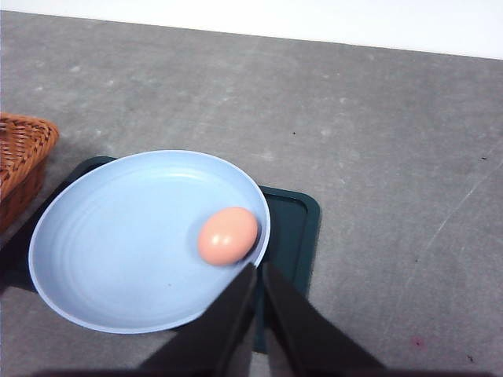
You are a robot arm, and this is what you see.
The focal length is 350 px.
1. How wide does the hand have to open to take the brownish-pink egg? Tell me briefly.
That'd be about 4.3 cm.
